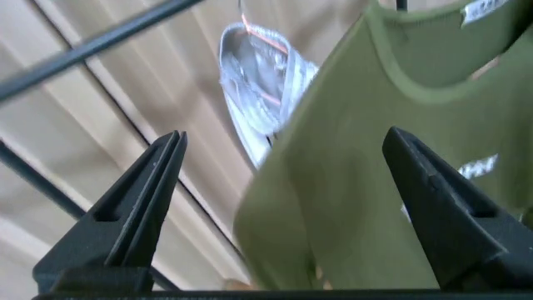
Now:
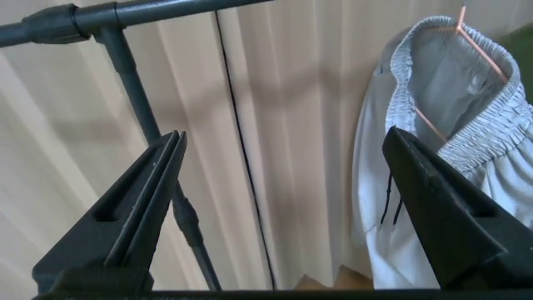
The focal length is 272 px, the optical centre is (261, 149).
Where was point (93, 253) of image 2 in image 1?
on the gripper
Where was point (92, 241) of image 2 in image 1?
on the gripper
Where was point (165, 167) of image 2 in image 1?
on the gripper
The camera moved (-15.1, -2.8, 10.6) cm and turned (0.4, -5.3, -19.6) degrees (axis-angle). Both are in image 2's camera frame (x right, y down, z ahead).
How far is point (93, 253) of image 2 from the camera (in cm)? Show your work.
Match in image 1: it moves with the camera, so can't triangulate
Estimated depth: about 8.8 cm
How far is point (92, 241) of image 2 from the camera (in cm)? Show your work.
Match in image 1: it moves with the camera, so can't triangulate
Estimated depth: about 8.9 cm
